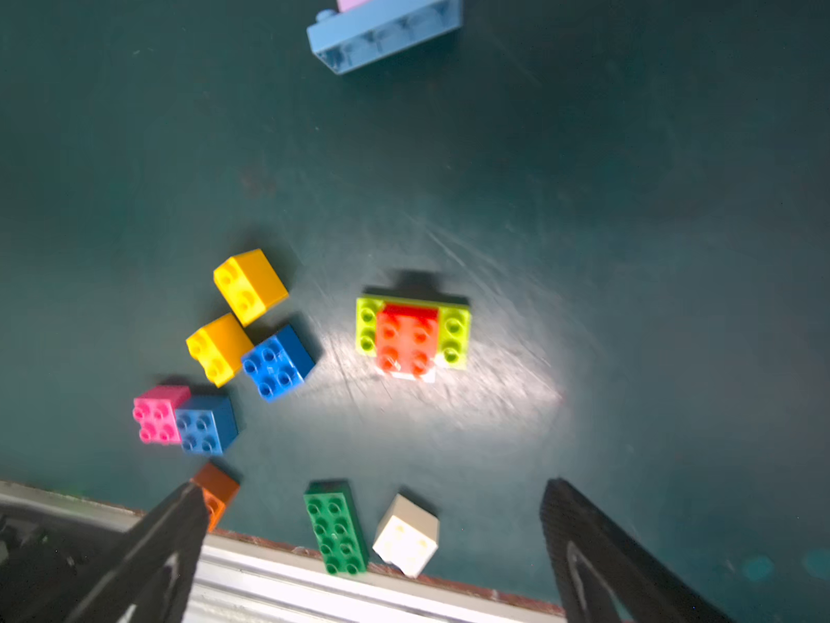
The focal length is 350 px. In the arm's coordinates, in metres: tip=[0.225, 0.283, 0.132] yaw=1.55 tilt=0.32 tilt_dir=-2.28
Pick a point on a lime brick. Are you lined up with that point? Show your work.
Lime brick: pixel (454, 337)
Where the gripper would land: (412, 361)
Offset right in the image ~ 0.021 m
Offset up in the image ~ 0.007 m
Image right, in the arm's axes = (cos(yaw), sin(yaw)) = (cos(1.55), sin(1.55)) = (0.021, 1.000)
Image up, in the arm's axes = (-sin(yaw), cos(yaw)) = (-1.000, 0.021)
Move = offset right * image right + offset up * image up = 0.021 * (0.021, 1.000) + 0.007 * (-1.000, 0.021) = (-0.007, 0.021) m
Goal = tip + move = (0.225, 0.283) + (-0.007, 0.021) = (0.218, 0.304) m
Distance to move = sqrt((-0.007)**2 + 0.021**2) = 0.022 m
Lined up (within 0.02 m)? 0.022 >= 0.02, so no
